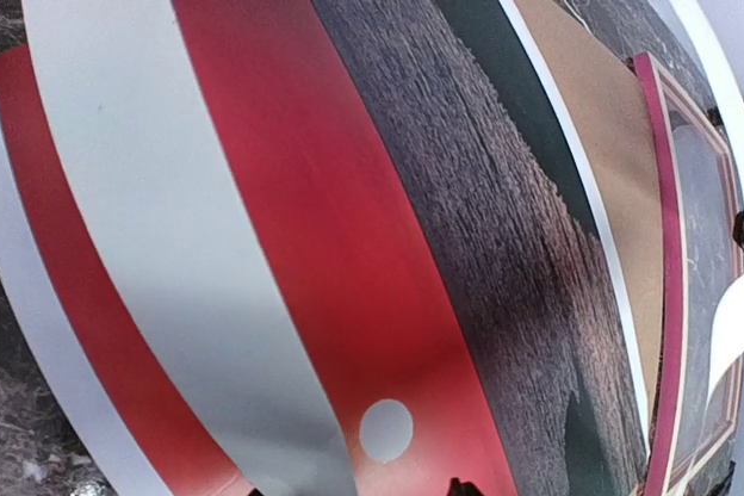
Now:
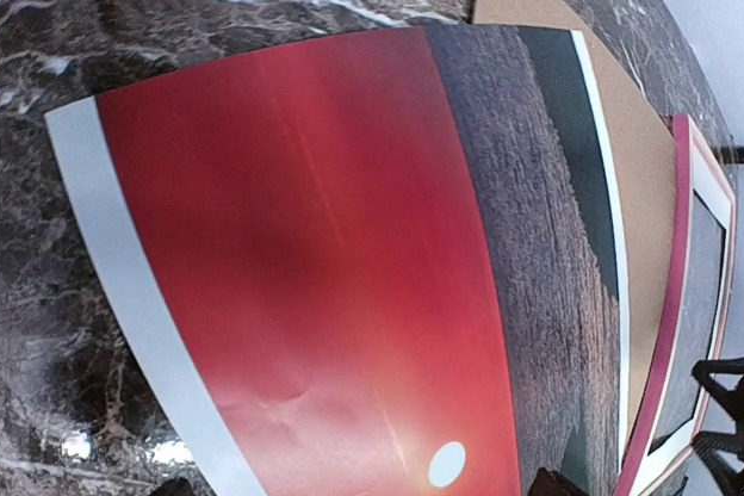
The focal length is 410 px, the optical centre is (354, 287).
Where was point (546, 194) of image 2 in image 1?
[466, 110]
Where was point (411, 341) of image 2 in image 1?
[301, 263]
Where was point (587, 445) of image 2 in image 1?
[596, 417]
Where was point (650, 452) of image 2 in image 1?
[681, 429]
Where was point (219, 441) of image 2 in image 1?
[80, 377]
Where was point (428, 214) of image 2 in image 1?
[304, 123]
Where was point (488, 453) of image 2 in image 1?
[448, 420]
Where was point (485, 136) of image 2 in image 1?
[371, 50]
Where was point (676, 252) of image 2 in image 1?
[665, 193]
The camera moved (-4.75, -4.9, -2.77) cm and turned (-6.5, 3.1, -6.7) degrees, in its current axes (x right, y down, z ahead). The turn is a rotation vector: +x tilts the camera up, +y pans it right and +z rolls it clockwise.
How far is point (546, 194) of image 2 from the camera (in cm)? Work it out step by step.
In image 1: (466, 110)
Lens distortion: too large to triangulate
Estimated depth ≈ 19.9 cm
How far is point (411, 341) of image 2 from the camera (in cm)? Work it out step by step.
In image 1: (301, 263)
Lens distortion: small
Corrected for the turn = (301, 263) rotated by (6.5, -3.1, 6.7) degrees = (283, 208)
Parallax in y = 208 − 341 = -133 px
Pixels from centre = 208 − 287 = -79 px
Depth = (focal length × move down − pixels from centre × move ahead) ÷ parallax = (410 × (-4.9) − (-79) × (-2.77)) ÷ (-133) = (-2009 − 218.83) ÷ (-133) = -2227.83 ÷ (-133) = 16.8 cm
